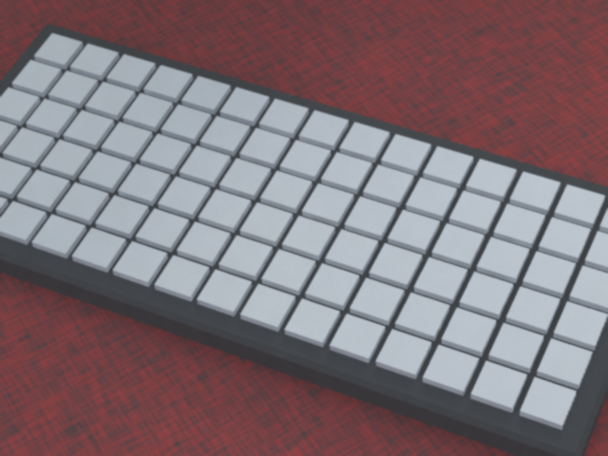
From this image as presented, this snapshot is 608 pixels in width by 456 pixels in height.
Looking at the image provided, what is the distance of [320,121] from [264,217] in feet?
0.190

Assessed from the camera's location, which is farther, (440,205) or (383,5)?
(383,5)

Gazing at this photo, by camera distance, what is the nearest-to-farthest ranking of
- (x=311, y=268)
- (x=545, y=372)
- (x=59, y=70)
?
(x=545, y=372) < (x=311, y=268) < (x=59, y=70)

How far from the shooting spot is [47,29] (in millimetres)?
695

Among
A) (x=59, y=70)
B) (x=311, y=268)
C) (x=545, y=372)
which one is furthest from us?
(x=59, y=70)

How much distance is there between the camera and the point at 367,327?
22.52 inches

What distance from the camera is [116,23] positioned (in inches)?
28.18

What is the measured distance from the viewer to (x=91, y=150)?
0.640m

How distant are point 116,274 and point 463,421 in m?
0.152

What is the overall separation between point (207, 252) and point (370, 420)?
9.6 centimetres

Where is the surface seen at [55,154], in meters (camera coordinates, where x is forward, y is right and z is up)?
(0.639, -0.106, 0.031)

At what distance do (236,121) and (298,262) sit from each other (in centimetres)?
8.7

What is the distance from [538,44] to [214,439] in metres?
0.252

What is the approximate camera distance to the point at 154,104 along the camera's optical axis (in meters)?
0.655

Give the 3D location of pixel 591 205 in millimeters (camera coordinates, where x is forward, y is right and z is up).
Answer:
(605, 116, 9)

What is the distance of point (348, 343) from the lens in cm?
56.8

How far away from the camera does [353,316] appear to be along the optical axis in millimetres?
575

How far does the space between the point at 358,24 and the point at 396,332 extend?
193mm

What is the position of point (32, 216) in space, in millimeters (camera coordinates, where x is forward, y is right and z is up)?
(617, -112, 5)

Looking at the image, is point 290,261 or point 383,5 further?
point 383,5

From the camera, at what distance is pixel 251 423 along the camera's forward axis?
0.567 metres

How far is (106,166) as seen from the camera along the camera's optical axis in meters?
0.633
